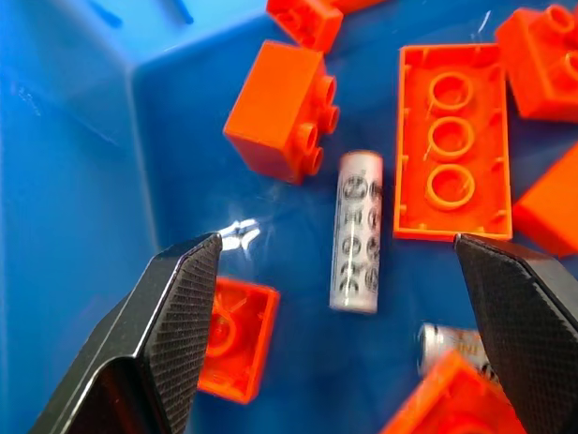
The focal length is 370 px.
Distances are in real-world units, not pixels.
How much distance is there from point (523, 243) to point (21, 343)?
13.4cm

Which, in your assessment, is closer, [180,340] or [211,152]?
[180,340]

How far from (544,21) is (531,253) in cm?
7.8

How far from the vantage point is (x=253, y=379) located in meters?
0.105

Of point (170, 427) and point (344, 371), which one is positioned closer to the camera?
point (170, 427)

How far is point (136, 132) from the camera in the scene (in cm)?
15.0

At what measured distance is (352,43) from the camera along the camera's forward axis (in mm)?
144

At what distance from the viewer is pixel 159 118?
153 millimetres

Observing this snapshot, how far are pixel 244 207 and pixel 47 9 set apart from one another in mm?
93

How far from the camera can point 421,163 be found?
0.120 m

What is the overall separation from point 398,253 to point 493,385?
44mm

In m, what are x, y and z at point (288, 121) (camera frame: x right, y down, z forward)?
(0.000, -0.028, 0.108)

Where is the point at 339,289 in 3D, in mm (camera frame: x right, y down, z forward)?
(15, 21, 111)

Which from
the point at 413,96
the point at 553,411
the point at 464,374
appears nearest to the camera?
the point at 553,411

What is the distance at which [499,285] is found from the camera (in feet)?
0.262

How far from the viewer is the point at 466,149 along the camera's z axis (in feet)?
0.378

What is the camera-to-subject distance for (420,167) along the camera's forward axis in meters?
0.120

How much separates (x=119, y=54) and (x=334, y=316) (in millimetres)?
135

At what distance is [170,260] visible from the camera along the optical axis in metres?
0.075

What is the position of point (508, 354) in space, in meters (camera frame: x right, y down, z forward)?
(0.045, 0.029, 0.077)

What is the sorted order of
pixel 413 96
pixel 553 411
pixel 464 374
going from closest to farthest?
pixel 553 411
pixel 464 374
pixel 413 96

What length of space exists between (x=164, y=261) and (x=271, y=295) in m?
0.046
